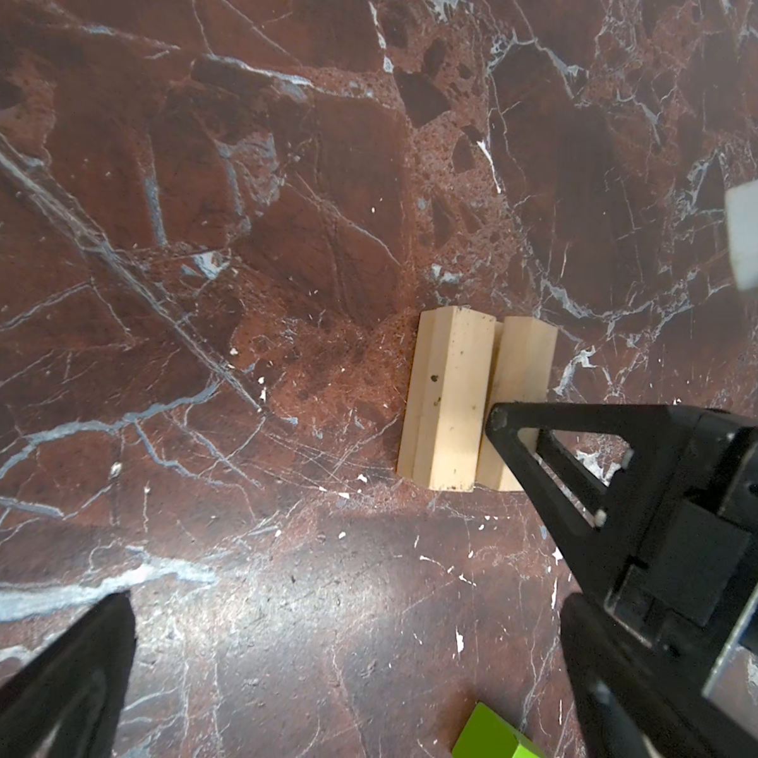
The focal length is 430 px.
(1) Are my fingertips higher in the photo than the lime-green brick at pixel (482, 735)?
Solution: yes
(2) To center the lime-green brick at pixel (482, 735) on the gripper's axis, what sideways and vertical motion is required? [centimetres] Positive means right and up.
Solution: [7.2, -17.4]
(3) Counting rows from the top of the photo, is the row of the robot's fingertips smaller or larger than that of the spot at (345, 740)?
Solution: smaller
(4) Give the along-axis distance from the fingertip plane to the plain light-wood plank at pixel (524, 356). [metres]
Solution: 0.116
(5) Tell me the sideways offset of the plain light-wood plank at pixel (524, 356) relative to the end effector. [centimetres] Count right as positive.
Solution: 8.1
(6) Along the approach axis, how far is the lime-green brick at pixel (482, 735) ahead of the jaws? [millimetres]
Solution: 62
